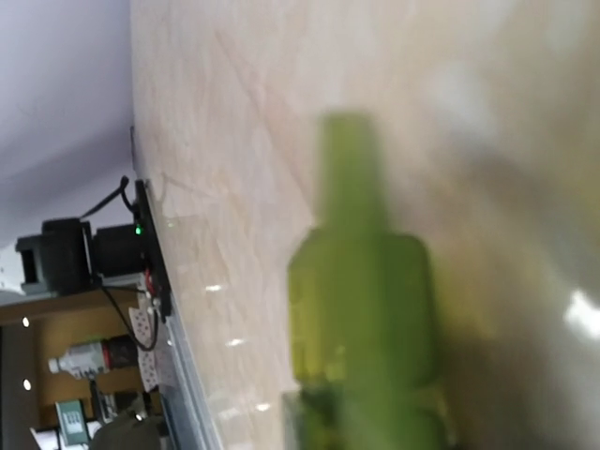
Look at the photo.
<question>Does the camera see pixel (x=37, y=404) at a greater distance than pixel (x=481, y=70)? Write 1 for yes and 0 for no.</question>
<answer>1</answer>
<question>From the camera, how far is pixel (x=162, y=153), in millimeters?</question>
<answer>Approx. 406 millimetres.</answer>
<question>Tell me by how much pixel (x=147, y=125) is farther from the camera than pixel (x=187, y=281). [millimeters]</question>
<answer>Approx. 115 millimetres.</answer>
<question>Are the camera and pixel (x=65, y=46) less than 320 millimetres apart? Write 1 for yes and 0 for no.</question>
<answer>0</answer>
